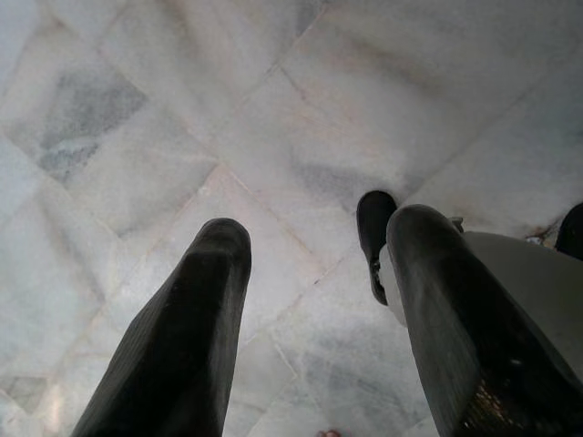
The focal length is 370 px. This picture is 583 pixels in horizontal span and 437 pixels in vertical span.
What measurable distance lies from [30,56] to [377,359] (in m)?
0.873

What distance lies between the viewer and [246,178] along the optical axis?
66.8 centimetres

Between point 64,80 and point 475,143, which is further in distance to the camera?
point 64,80

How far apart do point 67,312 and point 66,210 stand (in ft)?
0.707

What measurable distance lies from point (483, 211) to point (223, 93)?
492 mm

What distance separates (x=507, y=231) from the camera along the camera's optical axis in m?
0.616

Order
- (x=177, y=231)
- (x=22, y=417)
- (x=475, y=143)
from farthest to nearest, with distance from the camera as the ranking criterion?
(x=22, y=417) → (x=177, y=231) → (x=475, y=143)

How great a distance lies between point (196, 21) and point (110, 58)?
0.178 meters

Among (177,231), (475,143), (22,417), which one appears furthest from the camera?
(22,417)

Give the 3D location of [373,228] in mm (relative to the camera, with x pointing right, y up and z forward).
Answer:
(135, -20, 618)

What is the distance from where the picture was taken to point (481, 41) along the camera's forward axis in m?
0.579

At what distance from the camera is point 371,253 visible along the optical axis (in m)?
0.618

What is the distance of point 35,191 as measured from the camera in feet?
2.430

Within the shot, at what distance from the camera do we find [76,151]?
2.331 feet

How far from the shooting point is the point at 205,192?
68.2cm

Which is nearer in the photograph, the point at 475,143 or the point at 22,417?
the point at 475,143

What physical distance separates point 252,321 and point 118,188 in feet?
1.186

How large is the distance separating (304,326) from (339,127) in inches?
14.39

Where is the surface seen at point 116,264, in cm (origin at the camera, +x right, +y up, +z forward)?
(-35.0, -9.4, 73.0)

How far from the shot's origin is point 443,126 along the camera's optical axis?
0.609m

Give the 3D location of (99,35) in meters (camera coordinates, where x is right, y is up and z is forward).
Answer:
(-0.355, 0.337, 0.677)

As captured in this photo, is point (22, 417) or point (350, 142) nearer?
point (350, 142)

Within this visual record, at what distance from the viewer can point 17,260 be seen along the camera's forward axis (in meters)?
0.769
